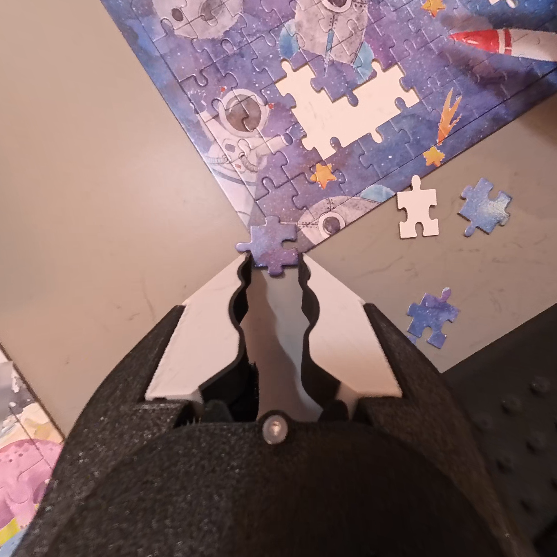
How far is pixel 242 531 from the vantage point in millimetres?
39

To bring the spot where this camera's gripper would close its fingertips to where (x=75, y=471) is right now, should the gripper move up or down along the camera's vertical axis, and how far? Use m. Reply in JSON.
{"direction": "down", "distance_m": 0.054}

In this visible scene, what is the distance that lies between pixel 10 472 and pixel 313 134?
11.47 inches

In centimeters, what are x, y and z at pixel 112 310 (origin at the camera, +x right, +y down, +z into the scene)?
(-10.8, 2.1, 15.2)

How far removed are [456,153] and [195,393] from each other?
21.4 cm

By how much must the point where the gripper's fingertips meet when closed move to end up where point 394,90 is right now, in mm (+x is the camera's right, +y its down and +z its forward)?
(81, -117, 11)

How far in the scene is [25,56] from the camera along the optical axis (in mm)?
151

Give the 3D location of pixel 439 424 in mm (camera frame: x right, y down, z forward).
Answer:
(39, 35, 56)

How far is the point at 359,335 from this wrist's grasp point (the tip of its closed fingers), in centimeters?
8.5

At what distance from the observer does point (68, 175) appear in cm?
15.1

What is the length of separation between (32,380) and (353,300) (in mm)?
202

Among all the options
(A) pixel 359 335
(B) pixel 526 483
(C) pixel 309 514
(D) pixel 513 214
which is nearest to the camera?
(C) pixel 309 514

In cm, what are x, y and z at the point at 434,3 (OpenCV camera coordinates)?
(11.0, -19.3, 16.4)

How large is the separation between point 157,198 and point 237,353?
130 millimetres

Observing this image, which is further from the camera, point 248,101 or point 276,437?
point 248,101

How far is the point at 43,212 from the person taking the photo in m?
0.15

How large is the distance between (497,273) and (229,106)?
0.718ft

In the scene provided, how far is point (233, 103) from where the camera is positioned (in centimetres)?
15.7

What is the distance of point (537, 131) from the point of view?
0.549 feet

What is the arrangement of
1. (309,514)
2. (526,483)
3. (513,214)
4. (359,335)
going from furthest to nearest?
(513,214)
(526,483)
(359,335)
(309,514)

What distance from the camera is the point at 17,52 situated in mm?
150

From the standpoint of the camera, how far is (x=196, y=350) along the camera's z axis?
2.91 inches

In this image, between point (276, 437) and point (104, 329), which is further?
point (104, 329)

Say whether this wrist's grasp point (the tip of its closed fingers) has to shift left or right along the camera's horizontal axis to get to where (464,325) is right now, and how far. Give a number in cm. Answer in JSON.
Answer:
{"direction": "right", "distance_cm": 13.0}

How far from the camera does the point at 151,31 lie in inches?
6.10

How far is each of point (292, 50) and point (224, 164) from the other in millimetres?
92
